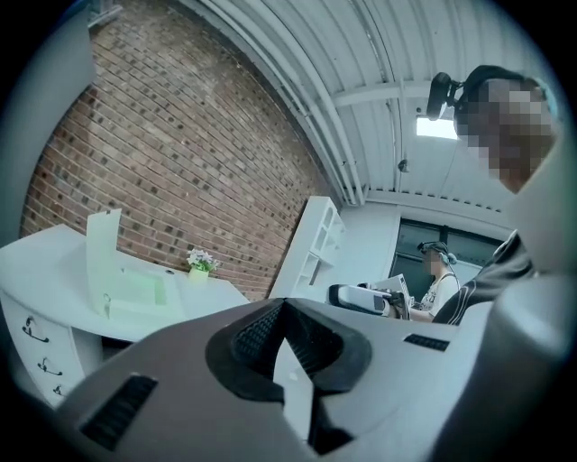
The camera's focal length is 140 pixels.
Not the pixel distance, the real one: how far is the spot at [310, 186] from the spot at [370, 276]?
(A) 1.72 m (B) 2.82 m
Answer: (A) 1.72 m
Not the pixel distance, the real one: how far is the spot at [371, 222] from the spot at [402, 191]?
(A) 0.87 m (B) 1.85 m (C) 3.92 m (D) 8.32 m
Answer: (A) 0.87 m
Not the pixel distance, the real one: how far is the spot at [409, 217] from the spot at [242, 255]?
(A) 1.95 m (B) 1.32 m (C) 2.87 m (D) 0.89 m
Answer: (C) 2.87 m
the depth at the spot at [370, 276]?
(A) 0.68 m (B) 1.96 m (C) 3.33 m (D) 1.16 m
Answer: (B) 1.96 m
If I'm looking through this camera, how far away is the spot at [242, 255]?
(A) 0.81 m (B) 0.56 m (C) 1.16 m (D) 1.67 m
Answer: (C) 1.16 m
